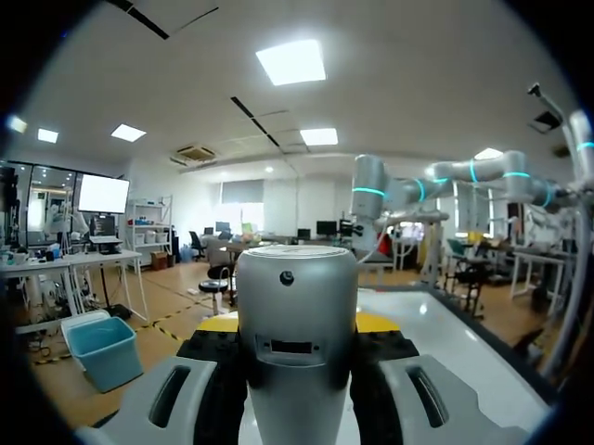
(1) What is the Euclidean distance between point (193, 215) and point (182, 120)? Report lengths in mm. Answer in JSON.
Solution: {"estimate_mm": 3283}
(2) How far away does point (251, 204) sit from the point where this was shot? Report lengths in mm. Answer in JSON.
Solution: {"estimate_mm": 5267}
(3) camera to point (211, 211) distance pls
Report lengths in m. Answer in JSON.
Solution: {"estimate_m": 5.594}
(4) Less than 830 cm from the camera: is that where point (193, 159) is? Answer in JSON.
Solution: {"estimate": true}
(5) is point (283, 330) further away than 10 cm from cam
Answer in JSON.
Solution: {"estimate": false}
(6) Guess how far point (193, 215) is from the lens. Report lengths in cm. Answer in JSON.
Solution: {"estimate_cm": 503.2}
